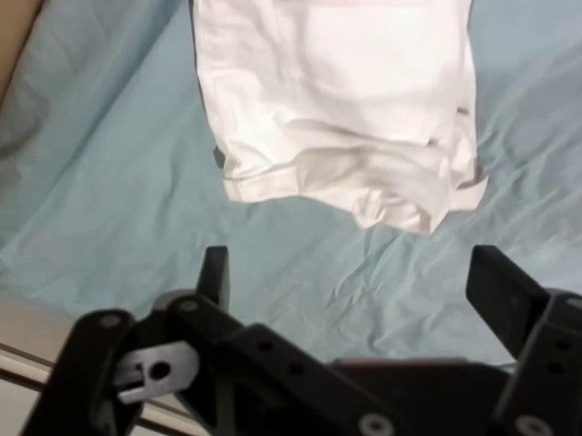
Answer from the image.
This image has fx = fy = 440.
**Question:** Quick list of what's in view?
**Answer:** A folded white cloth item, a wrinkled sheet under it, a black gripper, and some pale edging at the lower left.

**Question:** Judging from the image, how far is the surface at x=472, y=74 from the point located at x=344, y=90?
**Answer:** 14.4 centimeters

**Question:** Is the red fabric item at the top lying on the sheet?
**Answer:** it's on the sheet, but it's white, not red

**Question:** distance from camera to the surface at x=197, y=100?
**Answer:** 46.3 centimeters

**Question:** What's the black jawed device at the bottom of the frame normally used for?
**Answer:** gripping and picking up objects

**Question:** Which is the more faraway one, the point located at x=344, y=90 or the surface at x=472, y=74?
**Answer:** The surface at x=472, y=74

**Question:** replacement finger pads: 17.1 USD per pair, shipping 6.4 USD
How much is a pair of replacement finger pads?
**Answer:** 17.1 USD

